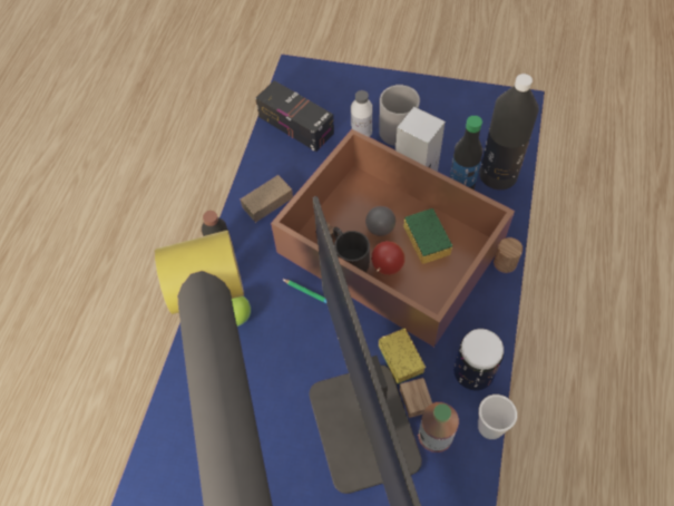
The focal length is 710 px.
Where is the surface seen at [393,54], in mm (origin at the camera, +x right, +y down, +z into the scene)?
(223, -782, 2799)

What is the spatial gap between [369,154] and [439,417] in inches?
25.01

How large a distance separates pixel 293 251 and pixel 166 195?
3.670ft

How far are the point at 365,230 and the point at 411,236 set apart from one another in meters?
0.11

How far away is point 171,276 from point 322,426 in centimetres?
47.8

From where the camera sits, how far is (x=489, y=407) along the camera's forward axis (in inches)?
53.00

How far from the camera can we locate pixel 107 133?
104.17 inches

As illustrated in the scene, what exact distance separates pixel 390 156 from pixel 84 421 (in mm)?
1236

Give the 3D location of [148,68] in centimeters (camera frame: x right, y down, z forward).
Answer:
(-74.9, -73.4, 280.6)

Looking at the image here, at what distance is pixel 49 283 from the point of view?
2.33 metres

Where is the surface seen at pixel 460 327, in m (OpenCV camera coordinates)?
(0.253, 0.152, 1.476)

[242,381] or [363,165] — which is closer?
[242,381]

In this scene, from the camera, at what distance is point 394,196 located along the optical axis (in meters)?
1.64

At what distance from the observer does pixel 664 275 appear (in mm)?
2277

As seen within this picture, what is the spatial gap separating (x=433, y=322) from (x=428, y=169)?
35.0 cm

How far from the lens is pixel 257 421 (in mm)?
1389

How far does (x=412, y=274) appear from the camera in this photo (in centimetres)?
153.7

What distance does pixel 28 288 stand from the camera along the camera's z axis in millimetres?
2325

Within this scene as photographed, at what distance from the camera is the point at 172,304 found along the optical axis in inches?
42.60
